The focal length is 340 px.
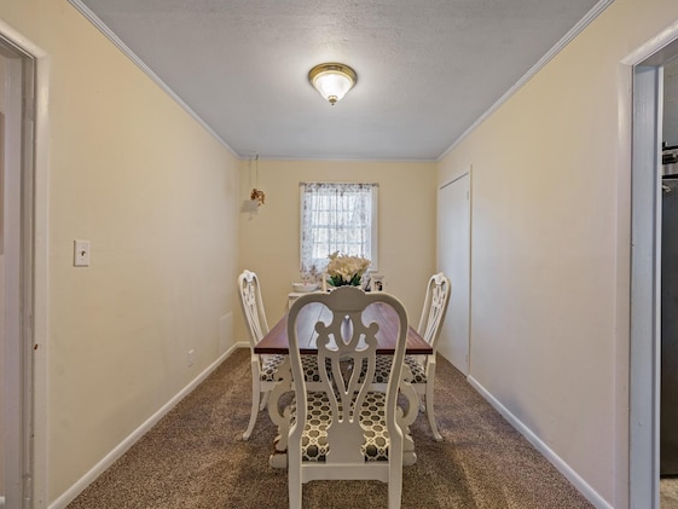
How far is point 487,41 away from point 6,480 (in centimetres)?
296

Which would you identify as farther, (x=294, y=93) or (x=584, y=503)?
(x=294, y=93)

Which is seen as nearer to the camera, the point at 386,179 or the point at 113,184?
the point at 113,184

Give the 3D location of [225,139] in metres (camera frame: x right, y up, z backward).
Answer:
(-1.15, 1.17, -3.45)

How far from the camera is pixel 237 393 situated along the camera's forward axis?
2.71 meters

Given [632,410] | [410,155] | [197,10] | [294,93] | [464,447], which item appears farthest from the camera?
[410,155]

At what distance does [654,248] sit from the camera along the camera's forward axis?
1333 mm

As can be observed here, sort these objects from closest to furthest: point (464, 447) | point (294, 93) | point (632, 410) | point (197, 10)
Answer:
point (632, 410)
point (197, 10)
point (464, 447)
point (294, 93)

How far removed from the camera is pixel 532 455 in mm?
1872

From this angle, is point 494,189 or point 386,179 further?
point 386,179

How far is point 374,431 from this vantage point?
1.32 metres

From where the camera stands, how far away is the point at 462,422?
2.24 m

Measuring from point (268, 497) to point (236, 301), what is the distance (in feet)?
8.46

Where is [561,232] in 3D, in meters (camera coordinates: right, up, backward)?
(1.20, 0.12, -1.78)

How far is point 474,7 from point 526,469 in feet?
7.60

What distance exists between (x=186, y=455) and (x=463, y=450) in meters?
1.57

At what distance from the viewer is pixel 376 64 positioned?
6.66ft

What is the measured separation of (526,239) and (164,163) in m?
2.48

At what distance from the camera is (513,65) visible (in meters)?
2.01

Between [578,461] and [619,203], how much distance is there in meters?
1.24

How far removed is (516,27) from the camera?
1.66 meters

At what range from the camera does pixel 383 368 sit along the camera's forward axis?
1.97 metres

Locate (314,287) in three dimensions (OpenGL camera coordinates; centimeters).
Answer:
(-28, -38, -393)
